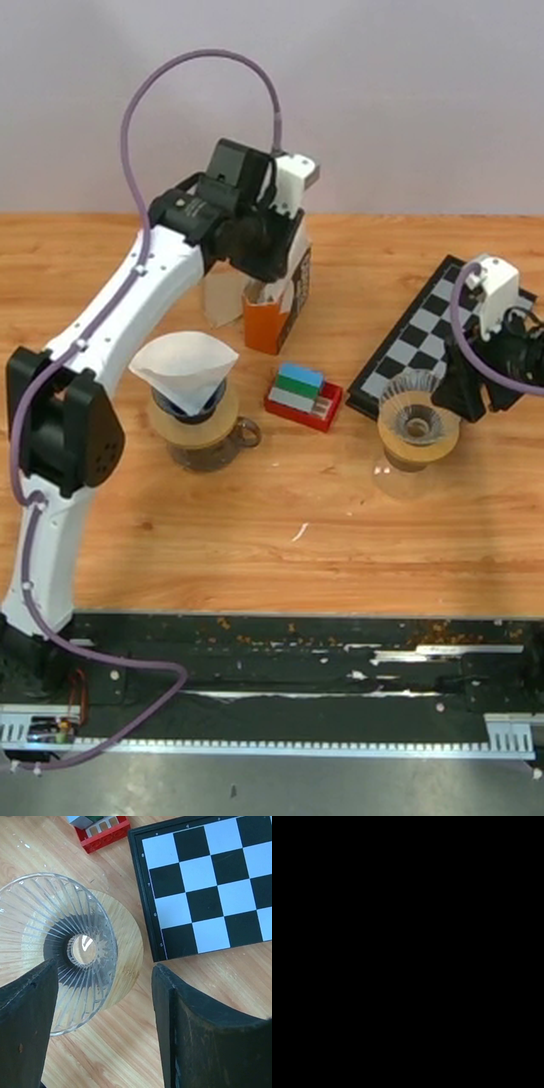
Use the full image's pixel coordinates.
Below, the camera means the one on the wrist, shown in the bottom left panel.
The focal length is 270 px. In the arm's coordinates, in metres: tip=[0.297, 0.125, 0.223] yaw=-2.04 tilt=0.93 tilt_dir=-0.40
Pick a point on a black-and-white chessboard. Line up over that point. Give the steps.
Black-and-white chessboard: at (262, 872)
Going straight down, the gripper lands at: (115, 960)
Offset right in the picture ≈ 0.153 m
Offset up in the picture ≈ 0.091 m
Picture right, in the arm's axes = (cos(yaw), sin(yaw)) = (cos(-2.04), sin(-2.04)) = (-0.452, -0.892)
Picture up, in the arm's axes = (-sin(yaw), cos(yaw)) = (0.892, -0.452)
Move = offset right · picture right + offset up · picture up = 0.153 · (-0.452, -0.892) + 0.091 · (0.892, -0.452) = (0.012, -0.178) m
New position = tip + move = (0.297, 0.125) + (0.012, -0.178) = (0.309, -0.053) m
Length of the move = √(0.012² + (-0.178)²) = 0.178 m
Lined up before the move (within 0.02 m)? 0.178 ≥ 0.02, so no
